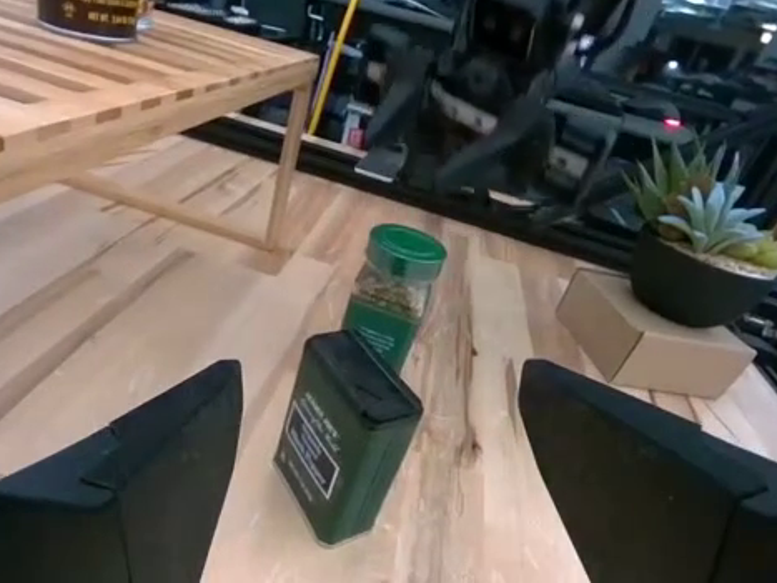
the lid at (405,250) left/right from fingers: Right 0.037 m.
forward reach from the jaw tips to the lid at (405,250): 0.192 m.
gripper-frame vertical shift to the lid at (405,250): Down 0.026 m.
